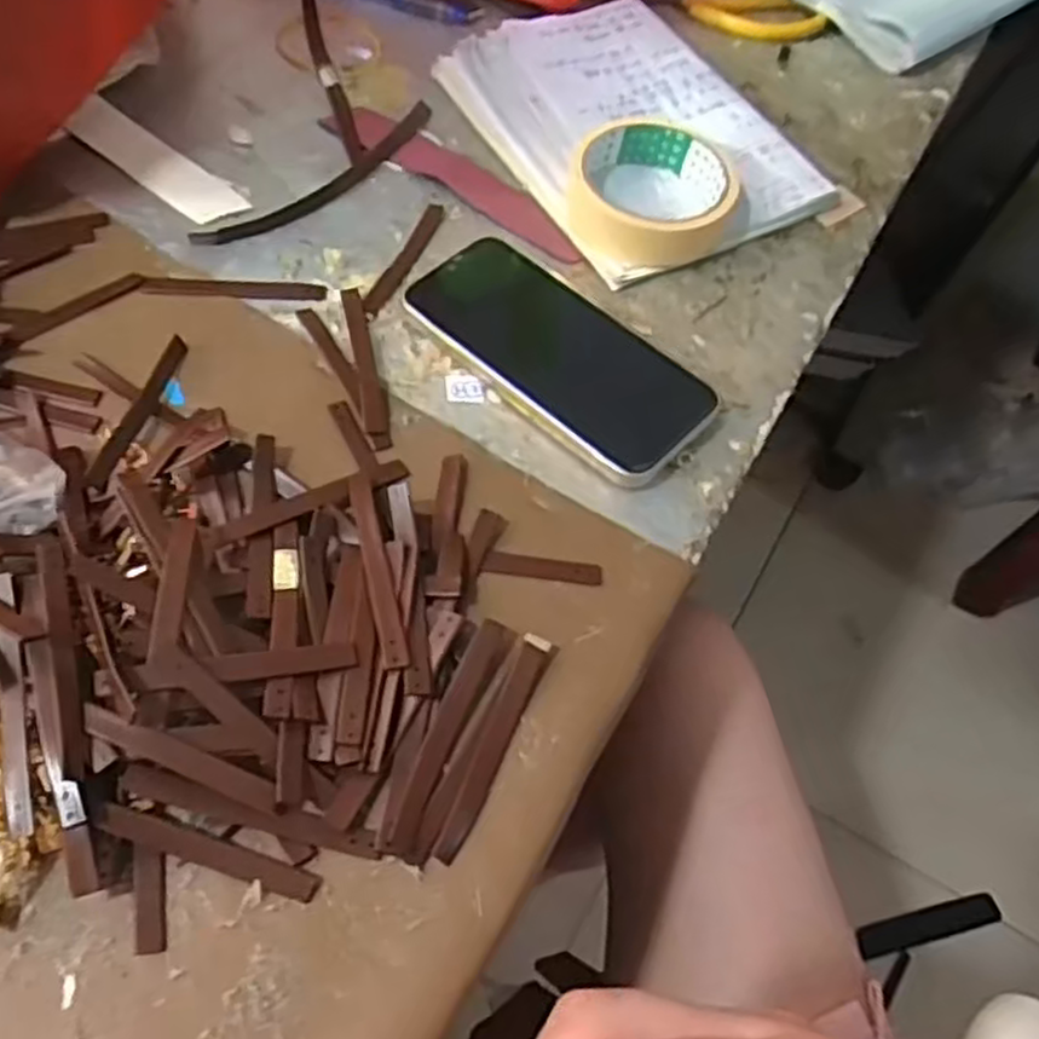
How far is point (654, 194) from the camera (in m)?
0.491
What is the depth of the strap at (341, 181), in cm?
51.4
